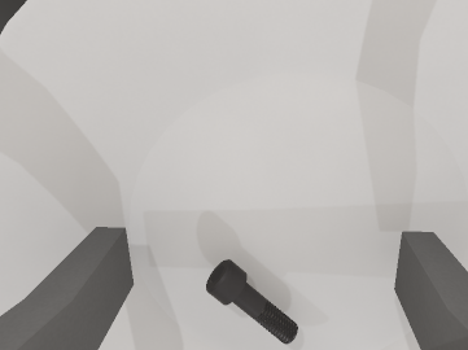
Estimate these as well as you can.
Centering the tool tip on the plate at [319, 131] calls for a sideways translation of 1.7 centimeters right.
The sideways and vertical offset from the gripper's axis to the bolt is 0.4 centimeters left and 1.6 centimeters down.
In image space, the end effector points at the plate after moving up.
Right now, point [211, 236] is 2.0 centimeters from the gripper tips.
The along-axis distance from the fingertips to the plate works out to 1.0 centimeters.
